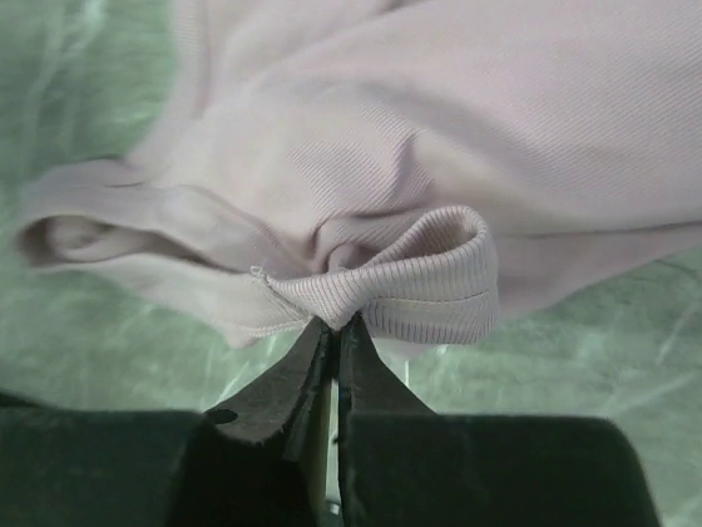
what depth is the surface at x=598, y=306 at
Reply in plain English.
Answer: 21.2 centimetres or so.
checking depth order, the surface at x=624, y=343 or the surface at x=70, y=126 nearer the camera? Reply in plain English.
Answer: The surface at x=624, y=343 is nearer.
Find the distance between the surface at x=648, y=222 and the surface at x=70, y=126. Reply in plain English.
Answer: Estimated: 30.8 centimetres.
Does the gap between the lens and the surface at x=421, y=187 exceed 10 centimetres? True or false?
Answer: True.
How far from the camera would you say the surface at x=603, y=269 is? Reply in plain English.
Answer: Somewhere near 20.3 centimetres.
